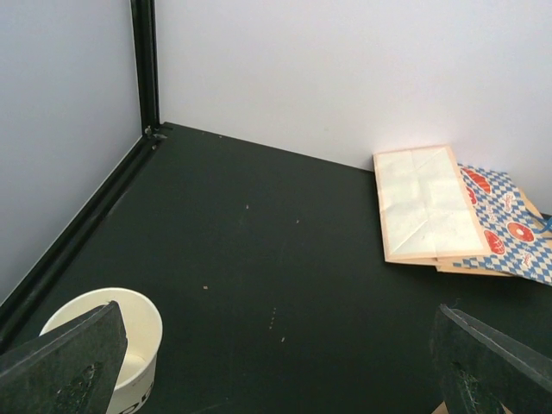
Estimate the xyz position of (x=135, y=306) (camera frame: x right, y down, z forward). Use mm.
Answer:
(-125, 86, 297)

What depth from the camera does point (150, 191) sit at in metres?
0.542

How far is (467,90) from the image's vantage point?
59.3 cm

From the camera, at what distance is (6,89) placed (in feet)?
1.157

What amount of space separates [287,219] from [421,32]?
37.2 centimetres

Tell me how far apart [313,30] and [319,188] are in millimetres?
270

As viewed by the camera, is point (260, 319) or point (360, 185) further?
point (360, 185)

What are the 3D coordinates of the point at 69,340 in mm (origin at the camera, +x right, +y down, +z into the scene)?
(-44, 28, 71)

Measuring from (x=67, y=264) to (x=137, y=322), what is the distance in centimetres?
19.3

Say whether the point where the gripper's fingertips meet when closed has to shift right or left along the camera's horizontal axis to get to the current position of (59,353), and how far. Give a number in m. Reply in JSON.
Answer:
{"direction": "left", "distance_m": 0.045}

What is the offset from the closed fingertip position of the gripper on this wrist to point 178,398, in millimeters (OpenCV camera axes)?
(-99, 157, 241)

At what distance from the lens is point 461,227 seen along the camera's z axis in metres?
0.522

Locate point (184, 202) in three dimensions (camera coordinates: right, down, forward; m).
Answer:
(-0.148, -0.012, 0.539)

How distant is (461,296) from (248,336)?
1.083 feet

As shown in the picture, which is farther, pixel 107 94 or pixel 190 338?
pixel 107 94

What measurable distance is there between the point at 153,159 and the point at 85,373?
56.6 centimetres

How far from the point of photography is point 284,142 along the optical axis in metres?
0.711

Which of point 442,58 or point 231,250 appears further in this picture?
point 442,58

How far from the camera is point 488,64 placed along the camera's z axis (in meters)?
0.559

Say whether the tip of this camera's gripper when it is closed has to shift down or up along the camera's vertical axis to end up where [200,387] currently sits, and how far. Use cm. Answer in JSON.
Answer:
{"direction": "down", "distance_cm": 15.1}

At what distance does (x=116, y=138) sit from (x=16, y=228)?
0.250 m

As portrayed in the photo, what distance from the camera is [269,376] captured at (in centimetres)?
36.8

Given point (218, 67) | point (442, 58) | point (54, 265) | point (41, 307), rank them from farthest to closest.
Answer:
point (218, 67) → point (442, 58) → point (54, 265) → point (41, 307)

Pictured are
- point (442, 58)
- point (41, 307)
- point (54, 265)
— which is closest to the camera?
point (41, 307)

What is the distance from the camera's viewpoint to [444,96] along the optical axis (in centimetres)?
60.4

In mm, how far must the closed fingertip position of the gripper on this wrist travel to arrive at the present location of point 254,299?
350

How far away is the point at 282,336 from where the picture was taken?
40.5 centimetres
